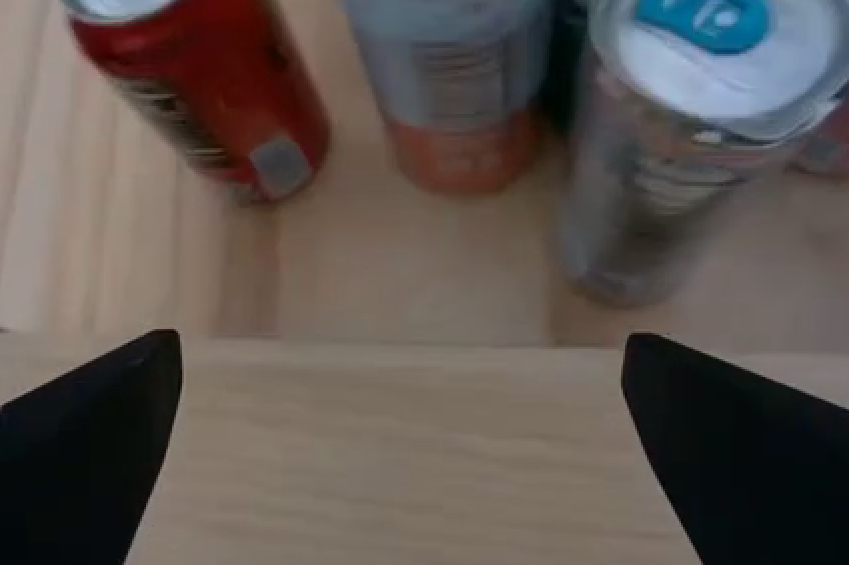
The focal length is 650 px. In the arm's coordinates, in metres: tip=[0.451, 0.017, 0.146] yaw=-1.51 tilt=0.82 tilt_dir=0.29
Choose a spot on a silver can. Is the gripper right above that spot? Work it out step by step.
Silver can: at (457, 25)
Where the gripper would land: (467, 456)
Gap right in the image ≈ 0.012 m
Gap up in the image ≈ 0.100 m
Image right, in the arm's axes = (cos(yaw), sin(yaw)) = (cos(-1.51), sin(-1.51)) = (0.061, -0.998)
Image up, in the arm's axes = (-sin(yaw), cos(yaw)) = (0.998, 0.061)
Move = gap right * image right + gap up * image up = 0.012 * (0.061, -0.998) + 0.100 * (0.998, 0.061) = (0.101, -0.006) m
New position = tip + move = (0.451, 0.017) + (0.101, -0.006) = (0.552, 0.011) m
Distance to move = sqrt(0.101^2 + (-0.006)^2) = 0.101 m
Lined up (within 0.02 m)? 0.101 >= 0.02, so no
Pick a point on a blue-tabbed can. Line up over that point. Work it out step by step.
Blue-tabbed can: at (707, 77)
Where the gripper would land: (467, 456)
Gap right in the image ≈ 0.062 m
Gap up in the image ≈ 0.059 m
Image right, in the arm's axes = (cos(yaw), sin(yaw)) = (cos(-1.51), sin(-1.51)) = (0.061, -0.998)
Image up, in the arm's axes = (-sin(yaw), cos(yaw)) = (0.998, 0.061)
Move = gap right * image right + gap up * image up = 0.062 * (0.061, -0.998) + 0.059 * (0.998, 0.061) = (0.063, -0.058) m
New position = tip + move = (0.451, 0.017) + (0.063, -0.058) = (0.514, -0.041) m
Distance to move = sqrt(0.063^2 + (-0.058)^2) = 0.086 m
Already lined up (within 0.02 m)? 0.086 >= 0.02, so no
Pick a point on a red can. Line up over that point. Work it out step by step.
Red can: at (193, 35)
Where the gripper would land: (467, 456)
Gap right in the image ≈ -0.065 m
Gap up in the image ≈ 0.112 m
Image right, in the arm's axes = (cos(yaw), sin(yaw)) = (cos(-1.51), sin(-1.51)) = (0.061, -0.998)
Image up, in the arm's axes = (-sin(yaw), cos(yaw)) = (0.998, 0.061)
Move = gap right * image right + gap up * image up = -0.065 * (0.061, -0.998) + 0.112 * (0.998, 0.061) = (0.108, 0.072) m
New position = tip + move = (0.451, 0.017) + (0.108, 0.072) = (0.559, 0.089) m
Distance to move = sqrt(0.108^2 + 0.072^2) = 0.130 m
Already lined up (within 0.02 m)? 0.130 >= 0.02, so no
